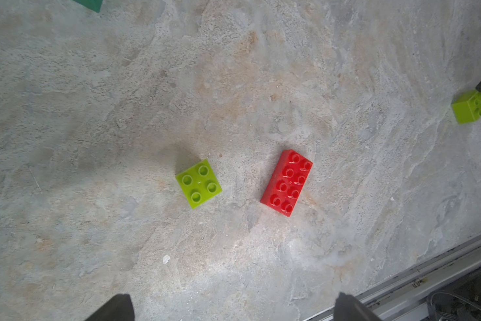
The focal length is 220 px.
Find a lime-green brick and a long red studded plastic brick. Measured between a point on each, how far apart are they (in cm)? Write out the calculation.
Lime-green brick: at (198, 182), depth: about 19.0 cm
Long red studded plastic brick: at (292, 170), depth: about 23.2 cm
Gap in the image plane: about 9.3 cm
Depth gap = 23.2 - 19.0 = 4.2 cm
Straight-line distance = sqrt(gap in the image plane^2 + depth gap^2) = sqrt(9.3^2 + 4.2^2) = 10.2 cm
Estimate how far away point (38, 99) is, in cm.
18.9
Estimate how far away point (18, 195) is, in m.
0.189
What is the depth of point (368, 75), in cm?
27.2
